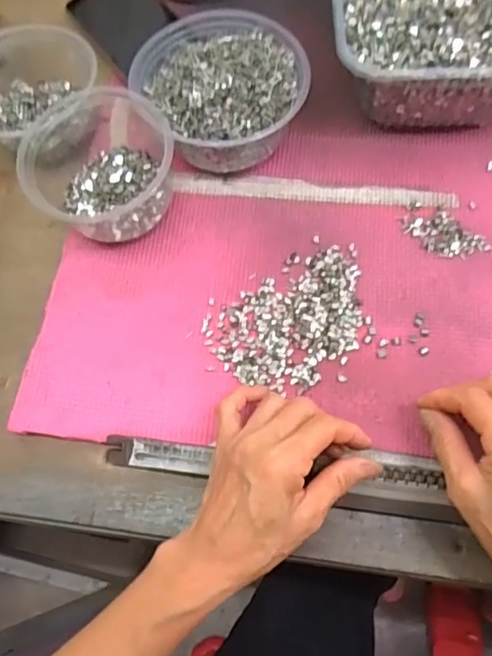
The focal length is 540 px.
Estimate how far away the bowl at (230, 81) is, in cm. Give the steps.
Edge pixels: (174, 21), (274, 152)
True size ≈ 13.6 cm
Apparent size = √((274 − 174)² + (152 − 21)²) = 165 px
Depth = focal length × true size ÷ apparent size = 540 × 13.6 ÷ 165 = 44.5 cm
